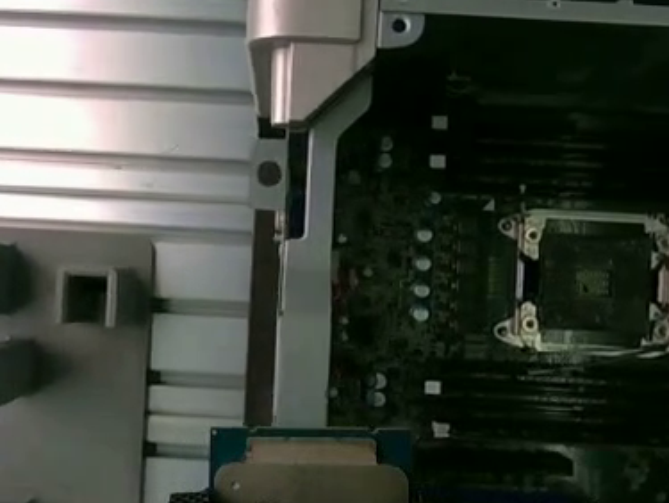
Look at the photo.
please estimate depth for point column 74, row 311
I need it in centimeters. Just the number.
35.0
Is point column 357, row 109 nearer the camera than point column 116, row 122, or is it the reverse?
point column 357, row 109
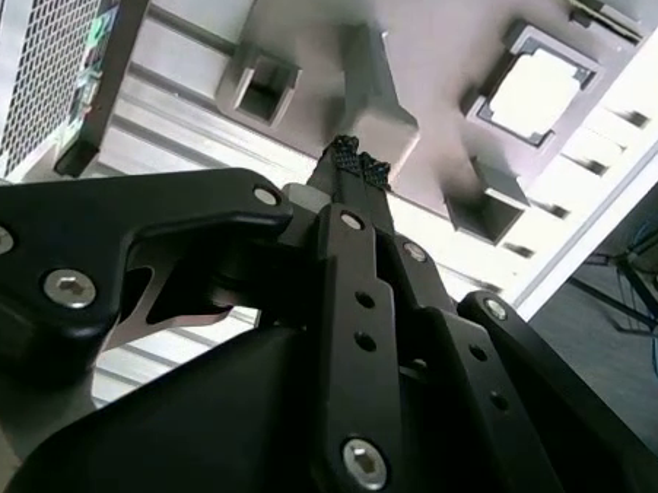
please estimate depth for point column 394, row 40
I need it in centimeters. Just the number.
34.5
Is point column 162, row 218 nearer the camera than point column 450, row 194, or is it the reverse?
point column 162, row 218
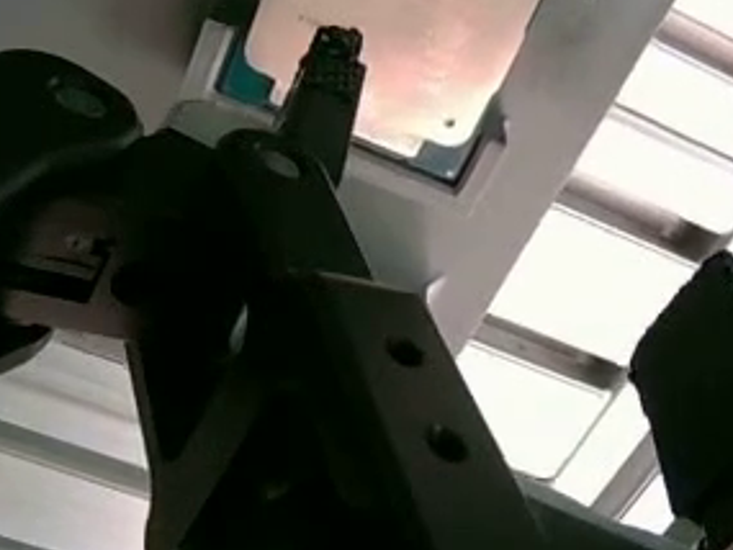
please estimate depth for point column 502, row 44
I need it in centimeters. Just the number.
17.2
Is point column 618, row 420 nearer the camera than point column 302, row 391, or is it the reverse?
point column 302, row 391
